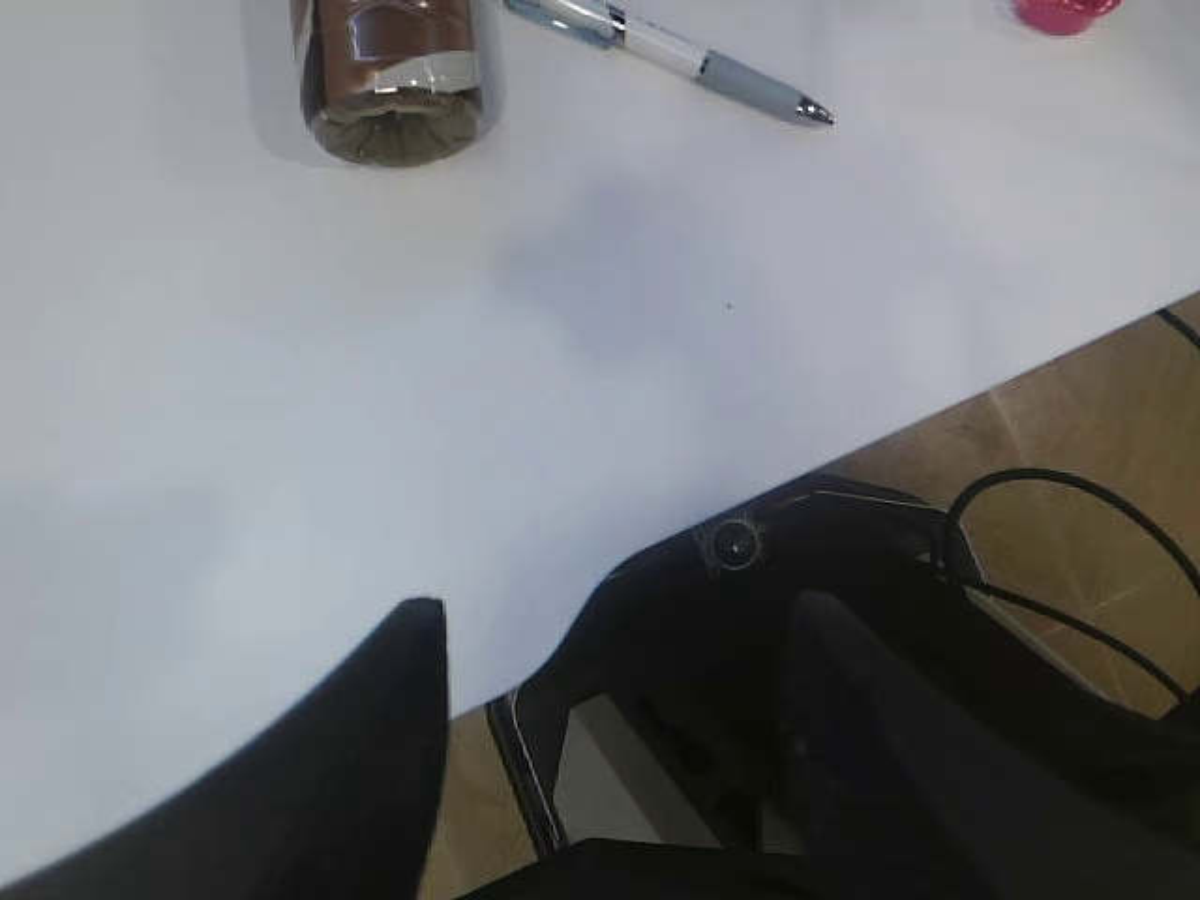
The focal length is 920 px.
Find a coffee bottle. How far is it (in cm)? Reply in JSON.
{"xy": [389, 66], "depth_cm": 28.0}
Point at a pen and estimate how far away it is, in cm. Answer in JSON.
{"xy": [719, 70], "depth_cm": 34.8}
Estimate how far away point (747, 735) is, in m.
0.688
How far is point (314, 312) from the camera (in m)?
0.325
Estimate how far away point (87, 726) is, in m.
0.302
